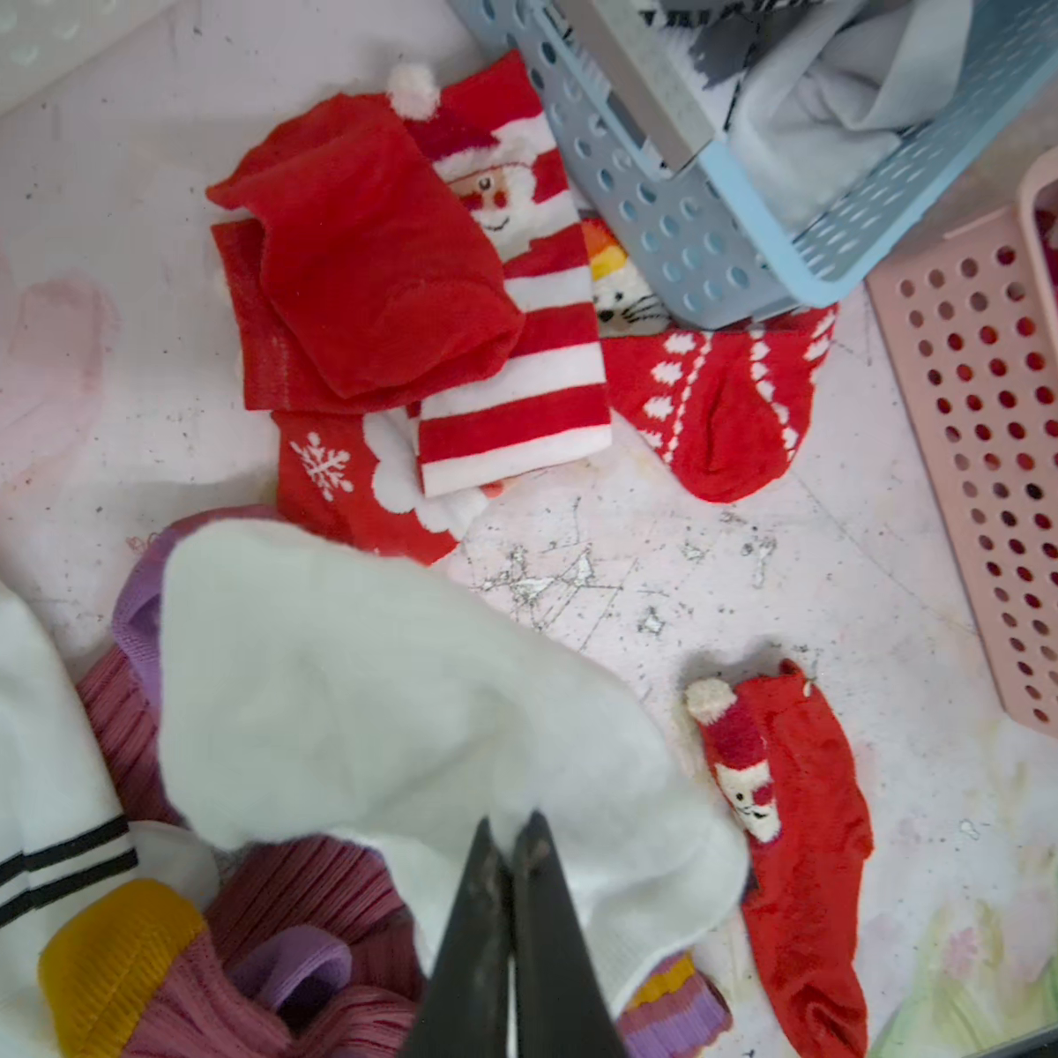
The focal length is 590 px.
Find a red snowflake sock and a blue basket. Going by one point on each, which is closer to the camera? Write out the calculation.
Red snowflake sock: at (710, 391), depth: about 26.7 cm
Blue basket: at (697, 229), depth: about 22.0 cm
Depths: 22.0 < 26.7
Answer: blue basket
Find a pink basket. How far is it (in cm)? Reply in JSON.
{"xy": [962, 299], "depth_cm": 26.9}
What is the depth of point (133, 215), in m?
0.217
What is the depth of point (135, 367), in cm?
21.9
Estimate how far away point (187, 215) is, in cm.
22.2
